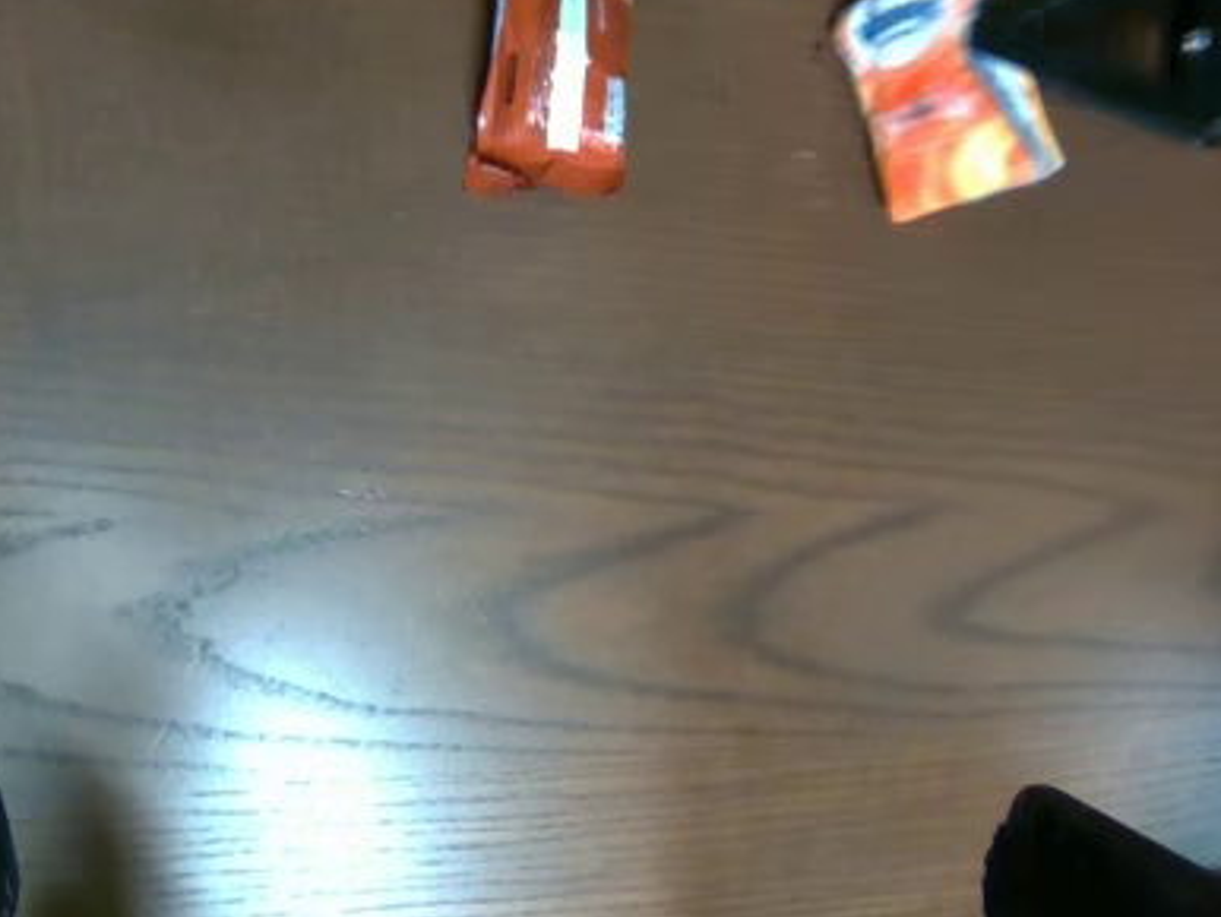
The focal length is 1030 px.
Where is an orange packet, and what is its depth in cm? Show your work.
Location: (555, 102)
Opposite edges: (495, 46), (627, 56)
Apparent size = √((627 - 495)² + (56 - 46)²) = 132 px
Real size ≈ 4.0 cm
Depth = focal length × real size / apparent size = 1030 × 4.0 / 132 = 31.2 cm
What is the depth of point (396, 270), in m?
0.334
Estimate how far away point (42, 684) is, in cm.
33.8
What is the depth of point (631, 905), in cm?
41.6
